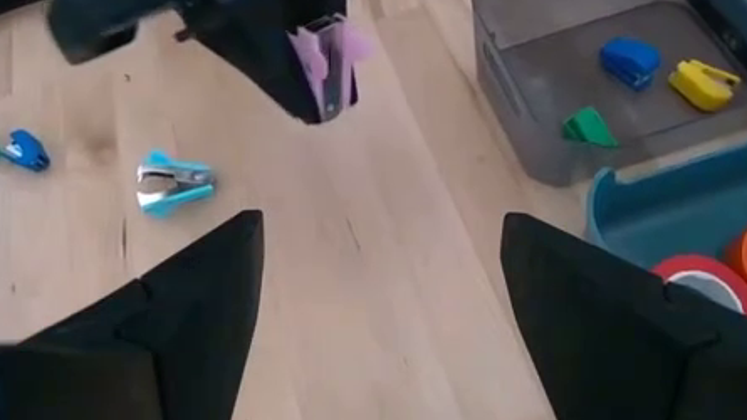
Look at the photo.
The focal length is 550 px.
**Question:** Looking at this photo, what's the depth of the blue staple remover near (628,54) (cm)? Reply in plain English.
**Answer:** 38.8 cm or so.

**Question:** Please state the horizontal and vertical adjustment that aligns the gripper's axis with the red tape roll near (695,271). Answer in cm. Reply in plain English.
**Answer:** Move the gripper 19.9 cm right and 12.5 cm down.

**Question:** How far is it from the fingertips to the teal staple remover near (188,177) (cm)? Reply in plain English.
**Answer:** Looks like 32.4 cm.

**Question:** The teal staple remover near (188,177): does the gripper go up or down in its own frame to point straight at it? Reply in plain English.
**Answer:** The gripper should go down.

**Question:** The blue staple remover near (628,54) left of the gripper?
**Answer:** nope

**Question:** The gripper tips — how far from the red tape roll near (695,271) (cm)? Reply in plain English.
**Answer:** About 29.3 cm.

